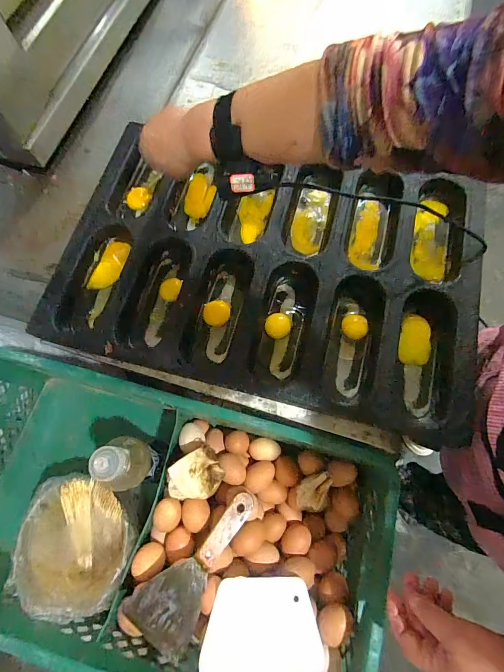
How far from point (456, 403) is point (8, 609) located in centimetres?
64.5

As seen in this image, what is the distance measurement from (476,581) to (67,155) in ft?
4.94

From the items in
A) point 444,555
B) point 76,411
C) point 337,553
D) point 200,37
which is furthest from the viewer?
point 444,555

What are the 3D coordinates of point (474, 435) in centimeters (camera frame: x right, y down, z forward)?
(28.0, 12.5, 42.7)

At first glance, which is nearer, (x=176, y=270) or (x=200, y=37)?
(x=176, y=270)

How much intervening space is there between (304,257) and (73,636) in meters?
0.58

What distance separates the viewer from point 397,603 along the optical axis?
37.3 centimetres

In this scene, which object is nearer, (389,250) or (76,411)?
(389,250)

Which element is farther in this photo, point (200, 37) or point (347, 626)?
point (200, 37)

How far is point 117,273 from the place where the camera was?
21.58 inches

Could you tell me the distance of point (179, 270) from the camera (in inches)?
20.89

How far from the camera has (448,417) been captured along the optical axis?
17.37 inches

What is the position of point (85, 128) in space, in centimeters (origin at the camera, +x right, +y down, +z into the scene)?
(-34.1, -42.7, 69.6)

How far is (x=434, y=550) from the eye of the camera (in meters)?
1.05

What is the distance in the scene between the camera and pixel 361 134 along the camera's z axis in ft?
0.98

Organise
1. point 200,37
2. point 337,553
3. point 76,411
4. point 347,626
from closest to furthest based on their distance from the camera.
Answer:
point 347,626 < point 337,553 < point 76,411 < point 200,37

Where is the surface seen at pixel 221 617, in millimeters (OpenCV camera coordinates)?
(-38, 357, 442)

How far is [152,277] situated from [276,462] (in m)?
0.36

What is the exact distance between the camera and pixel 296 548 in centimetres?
52.3

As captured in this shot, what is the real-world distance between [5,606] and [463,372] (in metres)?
0.68

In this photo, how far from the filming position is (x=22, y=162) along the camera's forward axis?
0.65m

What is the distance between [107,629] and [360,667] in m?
0.33

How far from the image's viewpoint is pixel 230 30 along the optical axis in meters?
0.74
